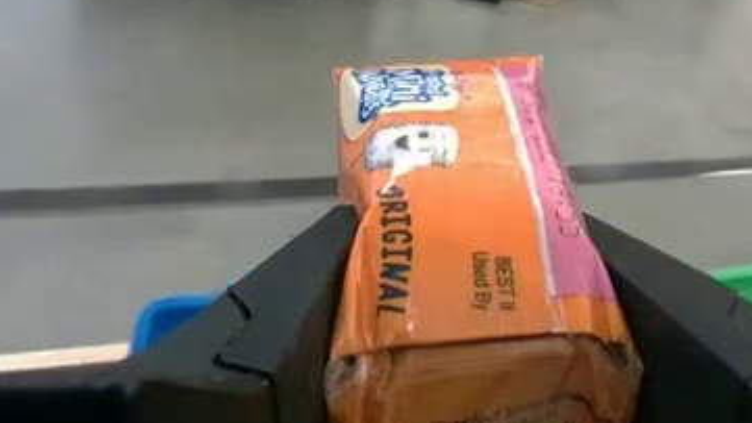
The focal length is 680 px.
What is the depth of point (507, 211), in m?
0.087
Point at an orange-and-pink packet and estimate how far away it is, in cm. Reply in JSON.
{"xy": [457, 238], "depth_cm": 8.4}
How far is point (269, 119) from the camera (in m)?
1.839
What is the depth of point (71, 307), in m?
1.252
